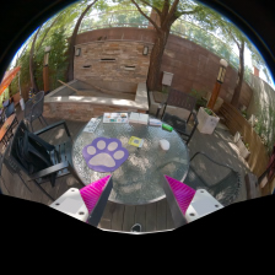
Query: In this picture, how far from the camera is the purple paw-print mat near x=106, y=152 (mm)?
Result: It's about 602mm away.
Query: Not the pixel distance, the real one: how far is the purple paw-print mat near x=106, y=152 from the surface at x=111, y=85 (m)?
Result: I'd say 3.198m.
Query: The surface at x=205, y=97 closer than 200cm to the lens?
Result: no
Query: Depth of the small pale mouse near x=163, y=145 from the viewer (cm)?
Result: The camera is 68.0cm from the small pale mouse near x=163, y=145.
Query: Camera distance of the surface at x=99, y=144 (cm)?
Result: 64.2cm.
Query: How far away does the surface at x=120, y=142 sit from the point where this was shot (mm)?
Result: Around 681mm.
